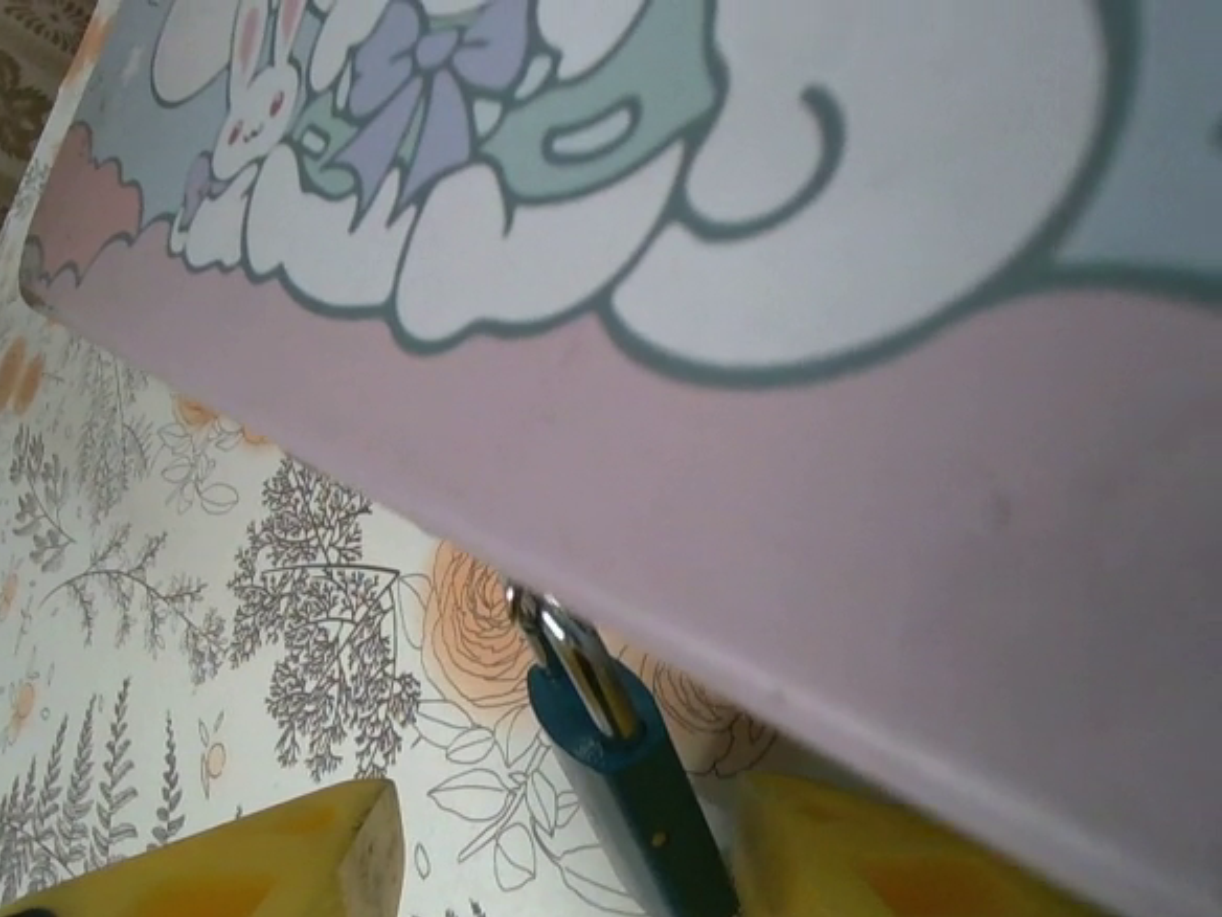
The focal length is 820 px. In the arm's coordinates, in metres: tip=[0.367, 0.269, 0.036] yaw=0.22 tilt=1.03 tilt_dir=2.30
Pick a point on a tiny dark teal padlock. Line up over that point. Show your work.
Tiny dark teal padlock: at (632, 792)
Spot straight below the gripper: (671, 817)
Offset right in the image ~ 0.016 m (measured in the arm's xy plane; from this camera angle, the point appears left of the landing spot)
Offset up in the image ~ 0.000 m
Image right, in the arm's axes = (cos(yaw), sin(yaw)) = (cos(0.22), sin(0.22)) = (0.976, 0.218)
Image up, in the arm's axes = (-sin(yaw), cos(yaw)) = (-0.218, 0.976)
Move = offset right * image right + offset up * image up = 0.016 * (0.976, 0.218) + 0.000 * (-0.218, 0.976) = (0.016, 0.003) m
New position = tip + move = (0.367, 0.269) + (0.016, 0.003) = (0.383, 0.272) m
Distance to move = sqrt(0.016**2 + 0.003**2) = 0.016 m
Lined up already (within 0.02 m)? 0.016 < 0.02, so yes
